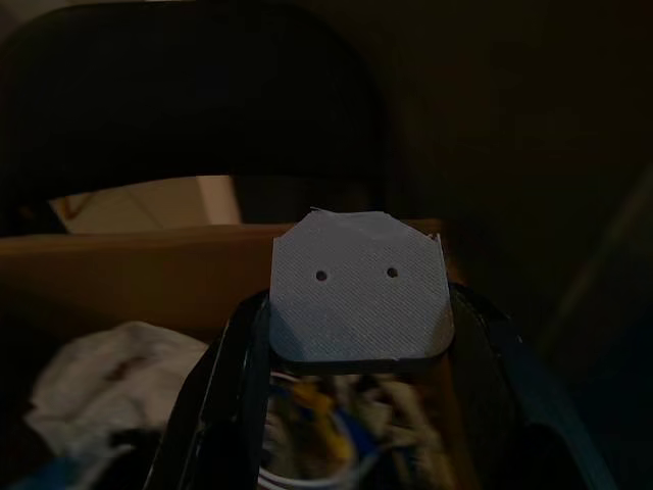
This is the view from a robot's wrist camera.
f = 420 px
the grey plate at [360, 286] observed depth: 107 millimetres
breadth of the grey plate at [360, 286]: 46 millimetres
